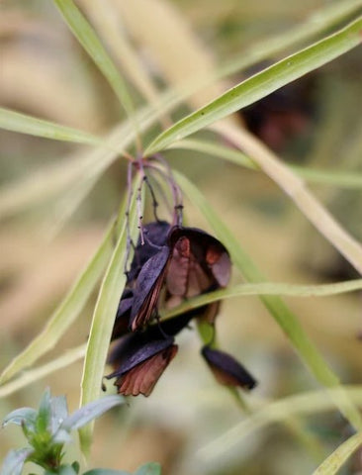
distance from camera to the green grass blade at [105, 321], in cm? I'd estimate 31.0 centimeters.
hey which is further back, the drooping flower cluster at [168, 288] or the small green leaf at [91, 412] It would be the drooping flower cluster.
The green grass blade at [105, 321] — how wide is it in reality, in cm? The green grass blade at [105, 321]: about 0.5 centimeters.
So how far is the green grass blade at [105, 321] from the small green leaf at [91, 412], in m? ~0.030 meters
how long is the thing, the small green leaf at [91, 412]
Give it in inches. It measures roughly 0.6 inches.
